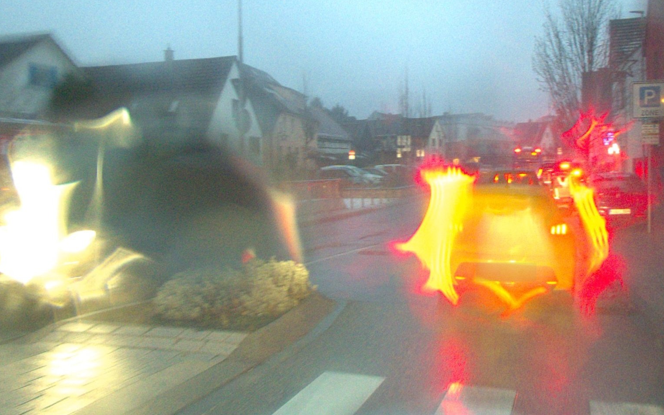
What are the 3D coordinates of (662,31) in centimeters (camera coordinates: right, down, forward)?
(1366, -693, 2838)

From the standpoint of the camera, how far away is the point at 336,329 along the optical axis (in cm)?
725

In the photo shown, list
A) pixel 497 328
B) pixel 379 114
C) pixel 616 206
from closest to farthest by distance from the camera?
pixel 497 328, pixel 616 206, pixel 379 114

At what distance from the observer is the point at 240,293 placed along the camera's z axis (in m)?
8.08

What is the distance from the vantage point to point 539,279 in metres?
8.09

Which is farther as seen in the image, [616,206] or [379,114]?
[379,114]

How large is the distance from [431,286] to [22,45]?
32.0 m

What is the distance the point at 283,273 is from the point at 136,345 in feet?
7.19

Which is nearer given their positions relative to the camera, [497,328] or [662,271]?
[497,328]

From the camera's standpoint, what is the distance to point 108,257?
29.0 ft

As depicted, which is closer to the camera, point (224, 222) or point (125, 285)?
point (224, 222)

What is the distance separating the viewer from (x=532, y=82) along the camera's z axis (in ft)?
84.3

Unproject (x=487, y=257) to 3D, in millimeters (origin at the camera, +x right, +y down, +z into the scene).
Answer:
(1831, 568, 8243)

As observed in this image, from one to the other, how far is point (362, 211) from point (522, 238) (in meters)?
17.0

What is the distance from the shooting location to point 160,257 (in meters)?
7.87

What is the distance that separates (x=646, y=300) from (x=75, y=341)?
22.0 ft

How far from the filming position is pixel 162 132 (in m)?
48.8

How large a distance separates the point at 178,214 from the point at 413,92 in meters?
33.2

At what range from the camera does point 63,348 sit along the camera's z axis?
643 cm

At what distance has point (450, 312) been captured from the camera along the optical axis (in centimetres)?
821

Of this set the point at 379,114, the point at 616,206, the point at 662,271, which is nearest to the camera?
the point at 662,271

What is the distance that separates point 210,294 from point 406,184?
29589mm

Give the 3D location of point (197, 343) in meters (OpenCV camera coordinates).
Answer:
(-1.20, 1.16, 6.41)
